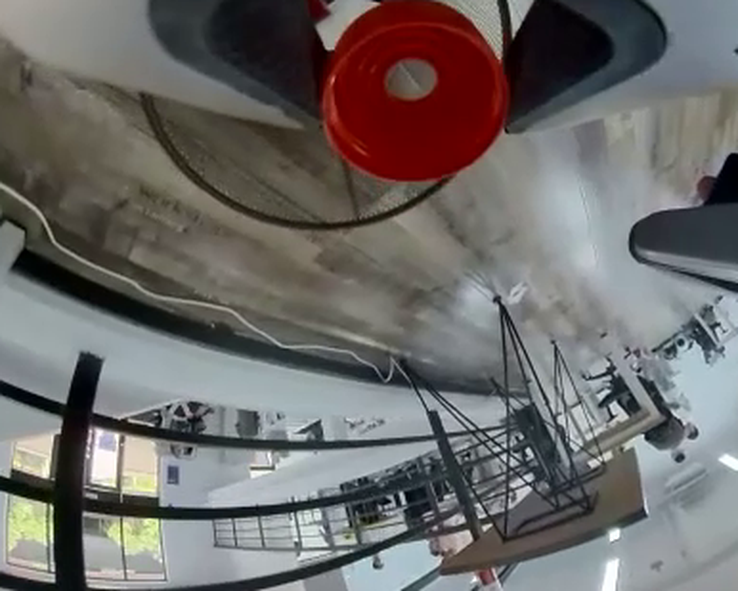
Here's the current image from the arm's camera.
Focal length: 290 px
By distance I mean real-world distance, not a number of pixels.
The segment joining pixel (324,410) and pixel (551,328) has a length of forty-five inches.
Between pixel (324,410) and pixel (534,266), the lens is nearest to pixel (534,266).
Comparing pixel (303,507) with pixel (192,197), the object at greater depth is pixel (303,507).
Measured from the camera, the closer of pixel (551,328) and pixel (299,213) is pixel (299,213).
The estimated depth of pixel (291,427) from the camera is two hundred twenty inches.
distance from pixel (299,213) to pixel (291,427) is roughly two hundred thirty-four inches
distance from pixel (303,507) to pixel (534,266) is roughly thirty-nine inches
